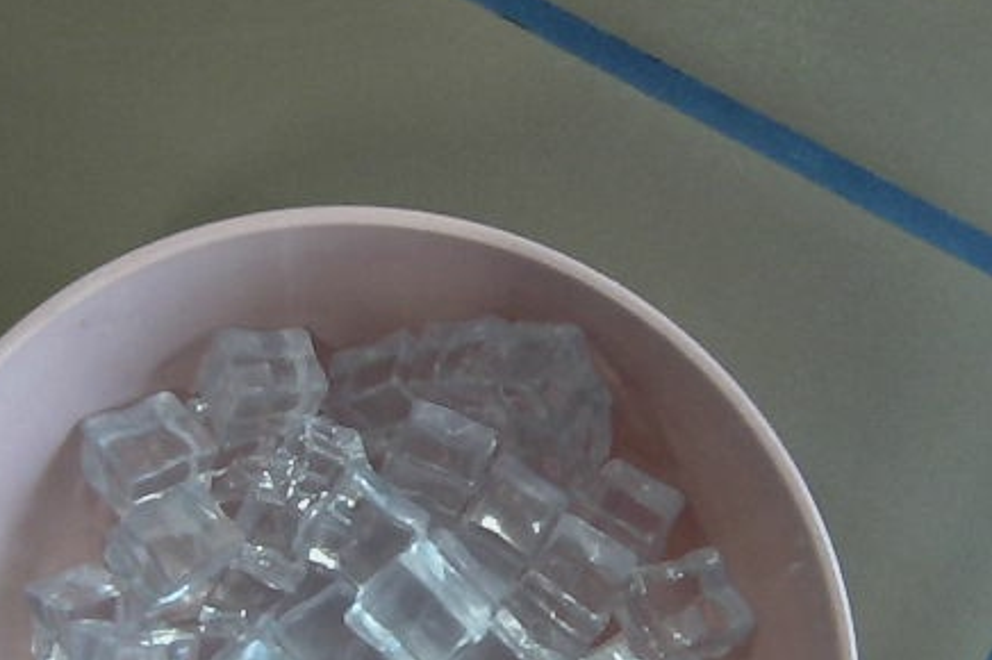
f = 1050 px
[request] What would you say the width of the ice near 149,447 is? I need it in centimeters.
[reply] About 2.9cm.
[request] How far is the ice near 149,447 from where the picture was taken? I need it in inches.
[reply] Maybe 9.9in.
